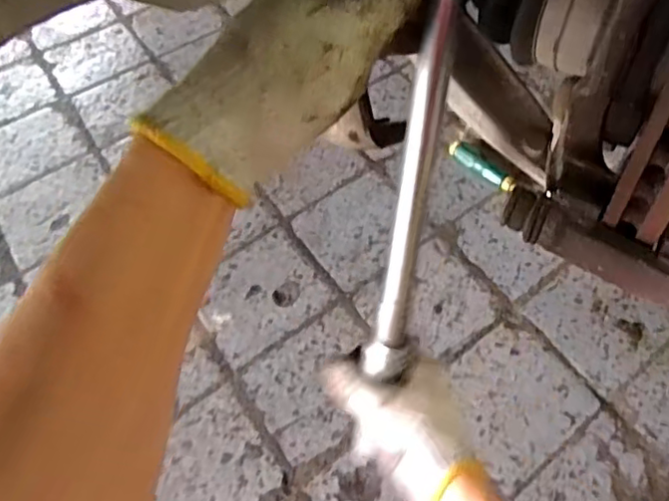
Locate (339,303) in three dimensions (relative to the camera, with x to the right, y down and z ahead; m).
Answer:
(0.014, 0.062, 0.815)

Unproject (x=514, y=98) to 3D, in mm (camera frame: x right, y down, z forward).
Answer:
(134, -113, 429)

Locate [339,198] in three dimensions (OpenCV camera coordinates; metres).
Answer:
(0.013, -0.079, 0.904)

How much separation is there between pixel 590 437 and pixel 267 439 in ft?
1.163

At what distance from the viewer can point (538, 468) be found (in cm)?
66.1

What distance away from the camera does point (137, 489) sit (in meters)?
0.294

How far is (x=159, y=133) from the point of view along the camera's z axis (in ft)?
0.878

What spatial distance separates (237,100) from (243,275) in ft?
1.990

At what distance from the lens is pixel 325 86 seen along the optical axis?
0.263 metres

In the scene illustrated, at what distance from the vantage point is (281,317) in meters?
0.821

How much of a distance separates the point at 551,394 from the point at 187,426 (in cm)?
40.9

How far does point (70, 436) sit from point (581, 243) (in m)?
0.220

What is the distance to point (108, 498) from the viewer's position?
11.23 inches

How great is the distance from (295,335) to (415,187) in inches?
17.03

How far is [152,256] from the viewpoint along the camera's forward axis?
281 mm

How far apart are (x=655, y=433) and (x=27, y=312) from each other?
62.6 cm

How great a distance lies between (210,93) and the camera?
0.892ft

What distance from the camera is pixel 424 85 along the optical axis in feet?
1.166
